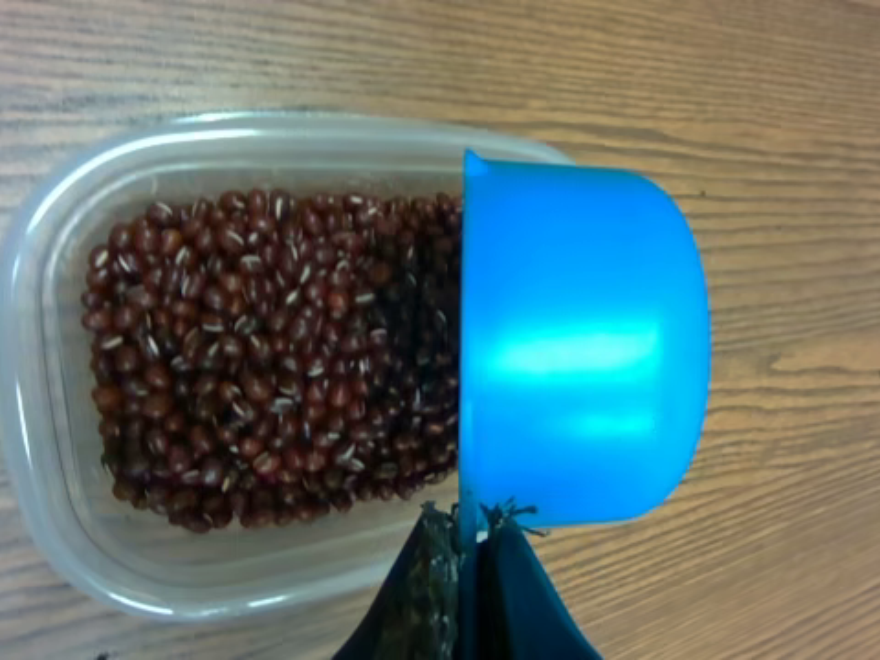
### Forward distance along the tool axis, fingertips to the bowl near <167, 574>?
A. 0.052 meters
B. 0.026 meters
B. 0.026 meters

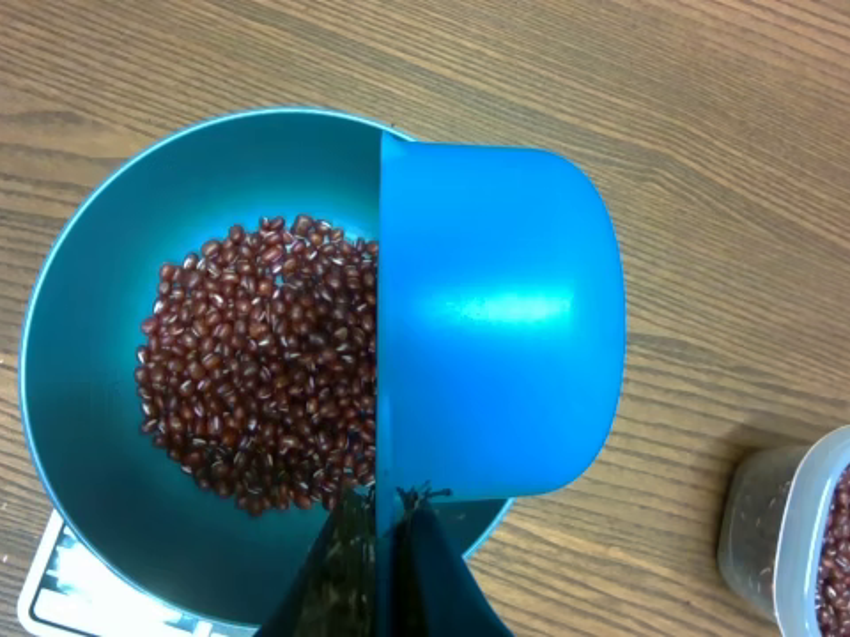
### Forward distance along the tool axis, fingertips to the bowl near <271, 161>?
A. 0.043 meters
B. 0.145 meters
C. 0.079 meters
B. 0.145 meters

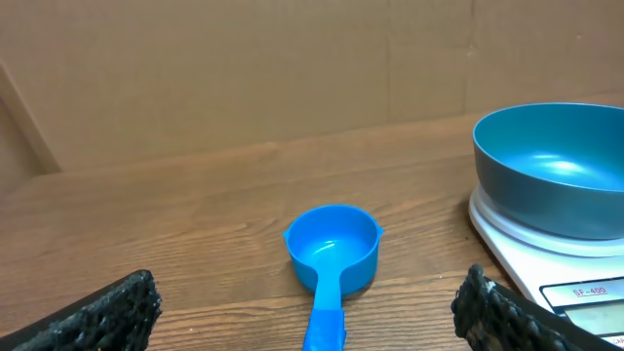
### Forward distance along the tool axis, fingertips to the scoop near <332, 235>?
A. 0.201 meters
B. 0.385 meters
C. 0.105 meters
A. 0.201 meters

